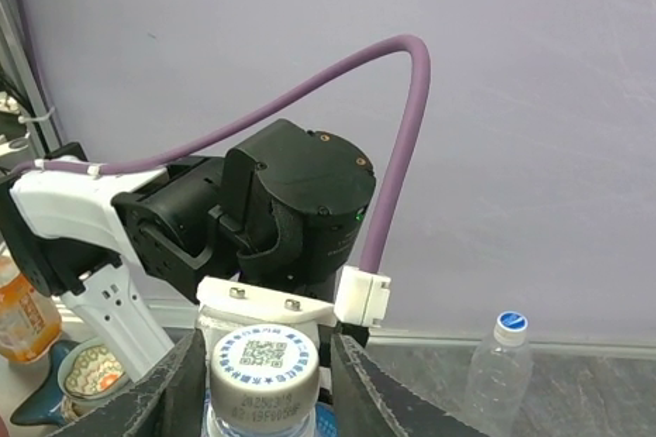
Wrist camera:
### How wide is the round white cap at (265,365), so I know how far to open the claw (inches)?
Approx. 1.1 in

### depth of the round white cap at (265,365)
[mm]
Approx. 137 mm

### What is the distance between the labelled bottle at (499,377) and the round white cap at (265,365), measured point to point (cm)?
Approx. 52.9 cm

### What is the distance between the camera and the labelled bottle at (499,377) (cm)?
Approx. 59.7 cm

